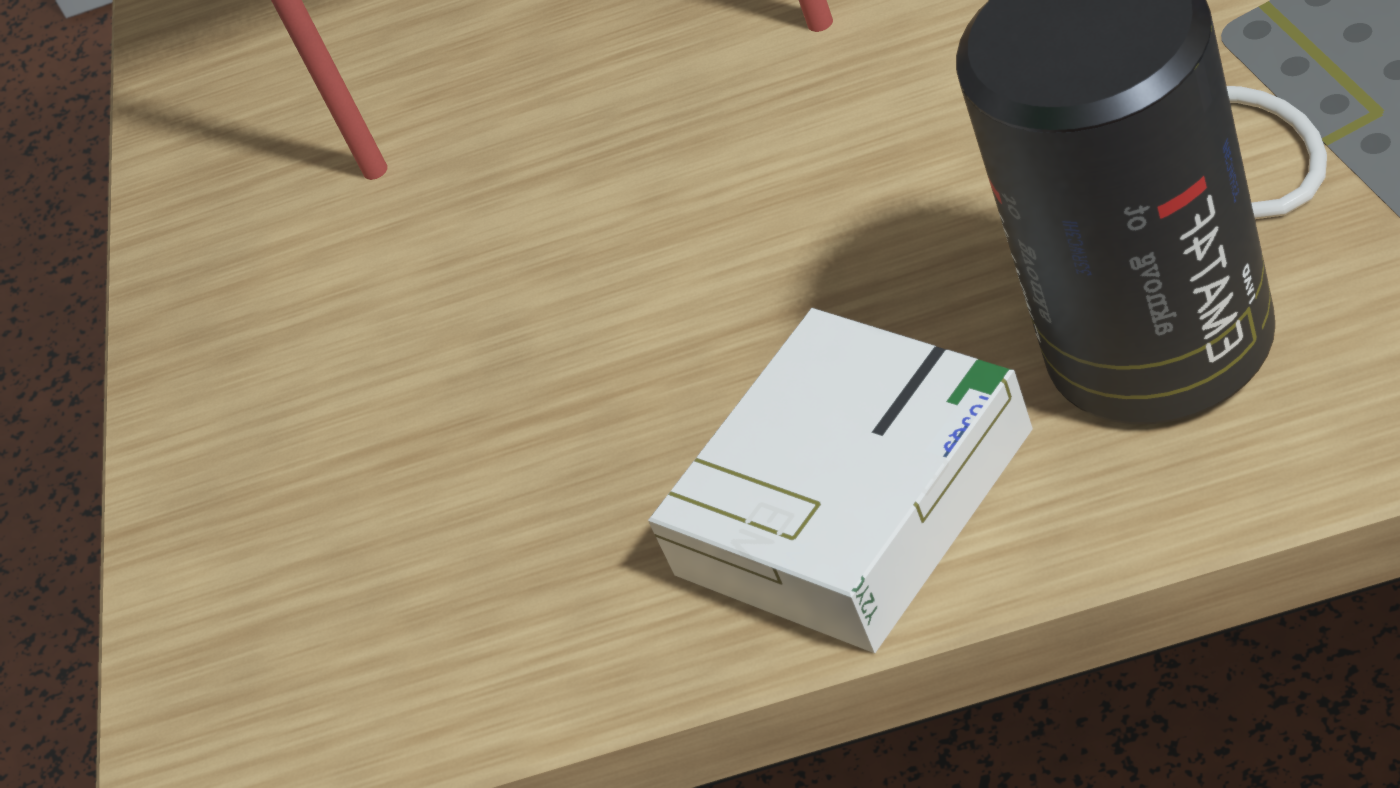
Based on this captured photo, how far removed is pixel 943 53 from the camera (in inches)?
35.74

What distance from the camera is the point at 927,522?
0.755 m

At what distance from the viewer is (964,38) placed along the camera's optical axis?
724 mm

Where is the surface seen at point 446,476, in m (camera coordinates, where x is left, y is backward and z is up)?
(0.077, -0.846, -0.025)

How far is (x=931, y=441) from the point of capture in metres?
0.761

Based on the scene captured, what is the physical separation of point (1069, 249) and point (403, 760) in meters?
0.233

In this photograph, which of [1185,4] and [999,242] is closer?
[1185,4]

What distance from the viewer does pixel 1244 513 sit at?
2.453 feet

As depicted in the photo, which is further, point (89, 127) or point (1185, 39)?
point (89, 127)

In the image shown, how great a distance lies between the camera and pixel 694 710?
75.8 cm

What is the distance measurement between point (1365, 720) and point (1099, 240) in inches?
45.22

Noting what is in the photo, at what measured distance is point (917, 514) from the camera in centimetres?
75.0

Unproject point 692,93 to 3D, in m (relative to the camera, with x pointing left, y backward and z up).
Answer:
(0.003, -0.932, 0.101)

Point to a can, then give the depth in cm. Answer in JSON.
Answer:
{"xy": [1121, 199], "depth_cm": 70.9}

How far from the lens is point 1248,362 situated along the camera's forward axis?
76.8 cm

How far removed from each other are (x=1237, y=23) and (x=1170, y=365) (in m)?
0.168

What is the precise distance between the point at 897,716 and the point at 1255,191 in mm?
195

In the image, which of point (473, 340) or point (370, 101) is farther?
point (370, 101)
